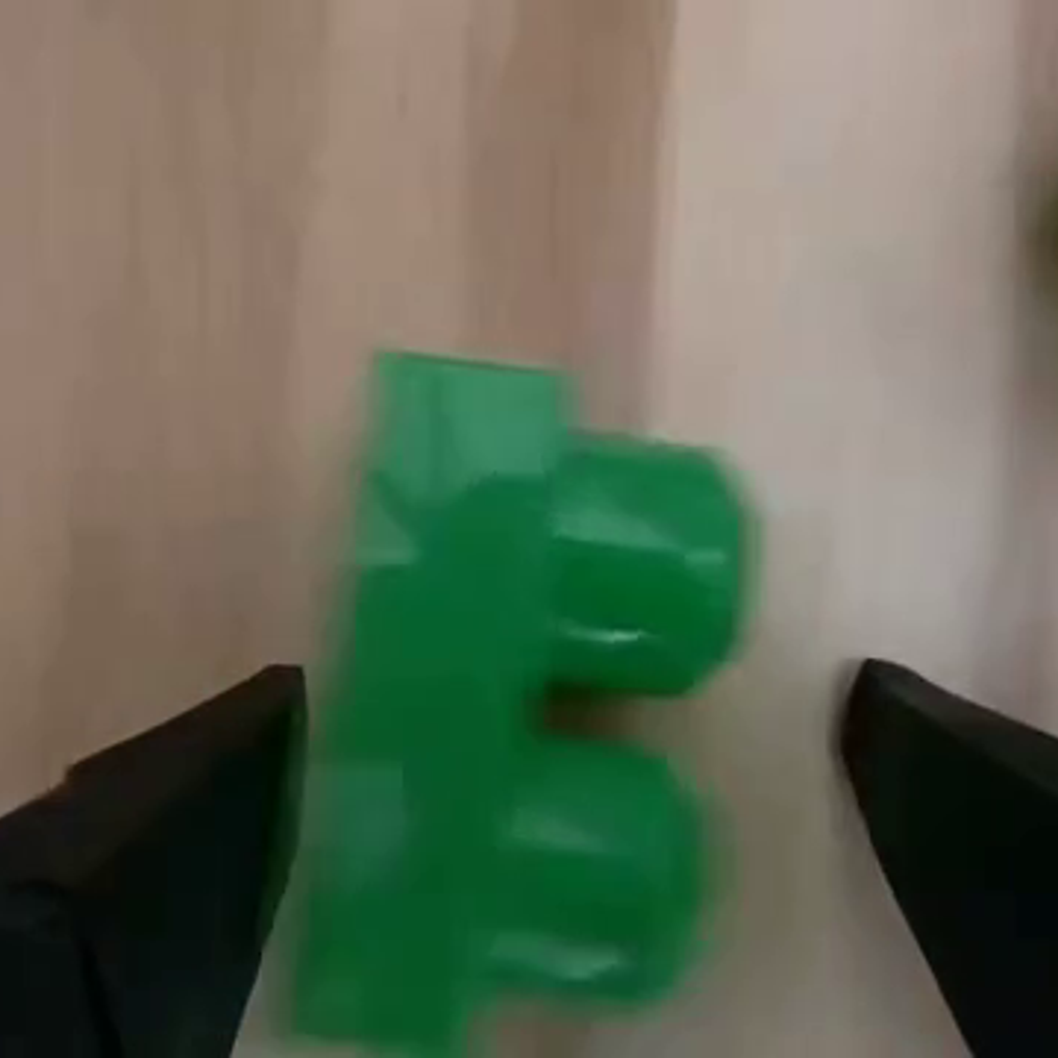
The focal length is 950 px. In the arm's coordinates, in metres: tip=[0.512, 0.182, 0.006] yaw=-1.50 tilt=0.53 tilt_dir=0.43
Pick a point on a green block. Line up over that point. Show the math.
Green block: pixel (512, 780)
Spot straight below the gripper: (589, 694)
Offset right in the image ~ -0.003 m
Offset up in the image ~ -0.007 m
Image right, in the arm's axes = (cos(yaw), sin(yaw)) = (cos(-1.50), sin(-1.50)) = (0.071, -0.997)
Image up, in the arm's axes = (-sin(yaw), cos(yaw)) = (0.997, 0.071)
Move = offset right * image right + offset up * image up = -0.003 * (0.071, -0.997) + (-0.007) * (0.997, 0.071) = (-0.007, 0.002) m
Goal = tip + move = (0.512, 0.182) + (-0.007, 0.002) = (0.505, 0.184) m
Length of the move = sqrt((-0.007)**2 + 0.002**2) = 0.007 m
Lined up before the move (within 0.02 m)? 0.007 < 0.02, so yes
